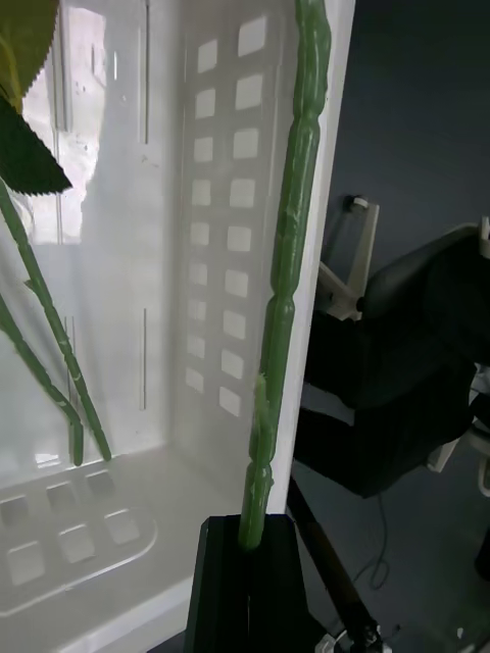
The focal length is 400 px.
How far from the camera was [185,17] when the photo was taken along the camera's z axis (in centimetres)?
23.4

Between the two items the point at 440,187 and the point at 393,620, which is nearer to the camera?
the point at 440,187

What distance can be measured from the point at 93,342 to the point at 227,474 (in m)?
0.123

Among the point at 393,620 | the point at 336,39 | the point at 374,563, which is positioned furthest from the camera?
the point at 393,620

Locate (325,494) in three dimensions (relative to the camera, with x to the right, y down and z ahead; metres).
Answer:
(0.391, 0.764, 1.831)

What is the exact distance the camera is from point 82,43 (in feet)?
0.687

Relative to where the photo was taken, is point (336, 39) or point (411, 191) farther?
point (411, 191)

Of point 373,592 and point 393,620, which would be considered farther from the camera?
point 393,620

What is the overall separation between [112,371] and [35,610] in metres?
0.133

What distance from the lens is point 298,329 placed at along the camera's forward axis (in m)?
0.217

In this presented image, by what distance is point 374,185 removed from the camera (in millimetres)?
1440

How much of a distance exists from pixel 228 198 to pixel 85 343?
0.414ft

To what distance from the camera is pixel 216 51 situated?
220mm

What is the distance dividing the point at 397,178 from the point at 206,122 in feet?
4.861

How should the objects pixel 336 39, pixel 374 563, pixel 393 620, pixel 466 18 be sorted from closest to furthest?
pixel 336 39 → pixel 466 18 → pixel 374 563 → pixel 393 620

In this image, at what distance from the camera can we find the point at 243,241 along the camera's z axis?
22.4cm

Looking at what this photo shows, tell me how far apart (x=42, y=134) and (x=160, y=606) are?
0.250 metres

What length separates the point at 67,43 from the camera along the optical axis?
0.206 m

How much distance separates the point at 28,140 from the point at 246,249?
123 mm

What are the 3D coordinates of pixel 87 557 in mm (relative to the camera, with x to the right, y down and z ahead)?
(-82, 123, 212)

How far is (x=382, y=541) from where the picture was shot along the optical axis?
7.465 feet

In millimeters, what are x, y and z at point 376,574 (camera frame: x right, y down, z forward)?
(804, 1459, 2342)

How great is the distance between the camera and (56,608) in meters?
0.186
